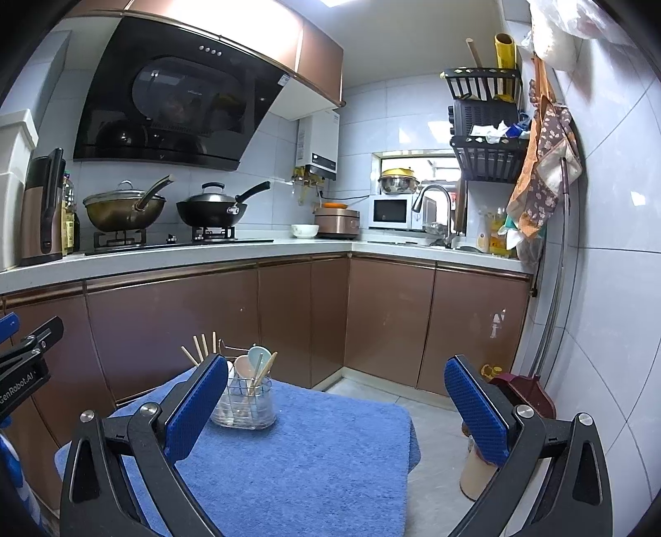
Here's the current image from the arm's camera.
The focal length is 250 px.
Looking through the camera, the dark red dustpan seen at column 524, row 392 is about 600 millimetres away.
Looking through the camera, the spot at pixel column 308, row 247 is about 1010 millimetres away.
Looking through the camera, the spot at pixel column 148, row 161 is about 803 millimetres away.
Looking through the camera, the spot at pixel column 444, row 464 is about 750 millimetres away.
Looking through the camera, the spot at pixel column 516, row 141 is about 740 millimetres away.
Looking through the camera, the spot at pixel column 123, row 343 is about 452 millimetres away.
